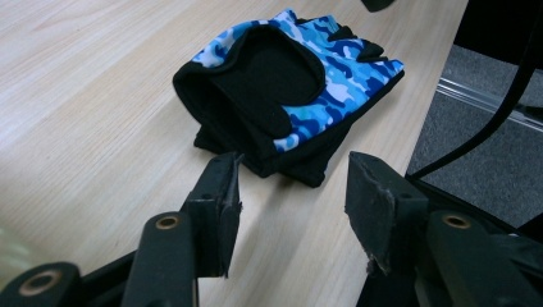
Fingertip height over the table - 32 mm.
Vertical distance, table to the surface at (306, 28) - 25 mm.
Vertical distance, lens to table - 134 mm.
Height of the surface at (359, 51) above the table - 23 mm.
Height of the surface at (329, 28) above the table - 22 mm.
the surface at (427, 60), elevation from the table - 0 mm.
